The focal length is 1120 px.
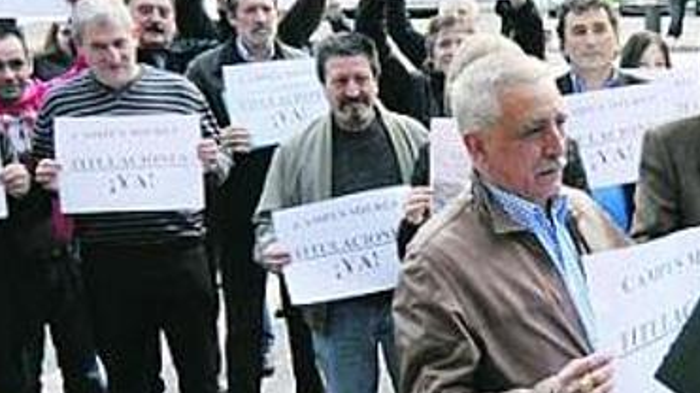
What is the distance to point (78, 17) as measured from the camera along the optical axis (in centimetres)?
433

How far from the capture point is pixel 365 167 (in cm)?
420

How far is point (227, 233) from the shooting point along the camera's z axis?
17.3ft

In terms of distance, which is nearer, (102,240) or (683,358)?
(683,358)

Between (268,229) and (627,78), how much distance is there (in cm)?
156

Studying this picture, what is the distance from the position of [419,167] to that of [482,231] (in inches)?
62.9

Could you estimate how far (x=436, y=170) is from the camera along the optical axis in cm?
361

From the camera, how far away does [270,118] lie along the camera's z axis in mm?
4911

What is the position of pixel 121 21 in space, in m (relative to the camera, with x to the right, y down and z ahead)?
(-0.87, -0.66, 4.31)

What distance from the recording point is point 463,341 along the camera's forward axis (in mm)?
2229

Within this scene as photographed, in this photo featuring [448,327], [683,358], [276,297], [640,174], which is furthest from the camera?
[276,297]

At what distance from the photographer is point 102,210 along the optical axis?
418cm

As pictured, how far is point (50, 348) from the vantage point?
686cm

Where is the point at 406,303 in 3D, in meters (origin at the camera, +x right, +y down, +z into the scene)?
(0.12, 0.22, 2.29)

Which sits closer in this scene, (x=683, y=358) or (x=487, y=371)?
(x=683, y=358)

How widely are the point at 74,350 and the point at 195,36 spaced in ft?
6.93

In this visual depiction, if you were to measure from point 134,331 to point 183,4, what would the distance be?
241cm

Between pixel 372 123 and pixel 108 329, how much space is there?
4.25 feet

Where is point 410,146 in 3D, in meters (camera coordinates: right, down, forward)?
(0.23, -0.19, 4.22)

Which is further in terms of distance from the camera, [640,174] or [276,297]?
[276,297]

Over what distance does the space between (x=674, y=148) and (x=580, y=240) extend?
0.74 m

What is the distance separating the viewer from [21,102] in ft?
16.0

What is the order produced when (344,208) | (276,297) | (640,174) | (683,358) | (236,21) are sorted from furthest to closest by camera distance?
(276,297), (236,21), (344,208), (640,174), (683,358)
